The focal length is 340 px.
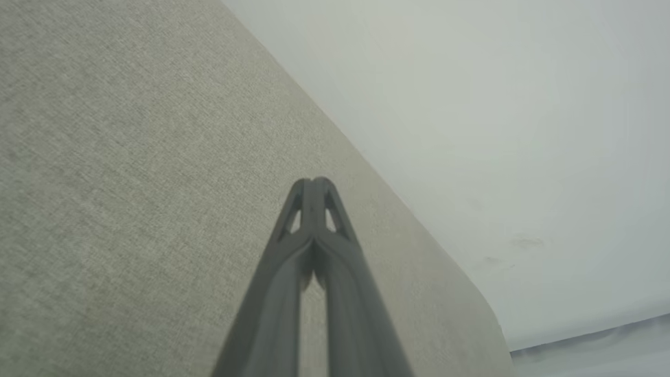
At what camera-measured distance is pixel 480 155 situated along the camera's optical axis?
0.700 metres

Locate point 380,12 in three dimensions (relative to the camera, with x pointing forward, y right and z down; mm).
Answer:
(534, 75, -290)

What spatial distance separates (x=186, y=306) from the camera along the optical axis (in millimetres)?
180

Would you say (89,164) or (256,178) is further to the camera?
(256,178)

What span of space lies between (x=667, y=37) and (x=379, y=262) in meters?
0.629

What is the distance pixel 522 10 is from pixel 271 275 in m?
0.627

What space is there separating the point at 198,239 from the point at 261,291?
0.489 feet

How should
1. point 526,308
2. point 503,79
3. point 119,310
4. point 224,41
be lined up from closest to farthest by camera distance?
point 119,310
point 224,41
point 503,79
point 526,308

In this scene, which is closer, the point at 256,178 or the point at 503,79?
the point at 256,178

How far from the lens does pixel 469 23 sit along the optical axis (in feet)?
1.762

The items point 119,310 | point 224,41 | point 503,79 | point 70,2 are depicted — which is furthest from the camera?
point 503,79

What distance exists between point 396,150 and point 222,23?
447mm

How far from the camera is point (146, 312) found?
16.4 cm

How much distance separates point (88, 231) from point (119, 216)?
17mm

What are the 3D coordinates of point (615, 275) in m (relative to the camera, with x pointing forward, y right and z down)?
(0.922, 0.753, 0.233)

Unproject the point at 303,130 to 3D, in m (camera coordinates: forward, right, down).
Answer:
(0.371, -0.036, -0.066)

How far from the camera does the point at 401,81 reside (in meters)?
0.607

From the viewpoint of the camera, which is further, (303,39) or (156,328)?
(303,39)

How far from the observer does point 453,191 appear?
2.506 feet

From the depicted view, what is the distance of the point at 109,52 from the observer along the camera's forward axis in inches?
8.05

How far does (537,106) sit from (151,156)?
66.1 centimetres

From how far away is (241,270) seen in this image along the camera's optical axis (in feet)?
0.710

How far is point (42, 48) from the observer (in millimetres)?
170
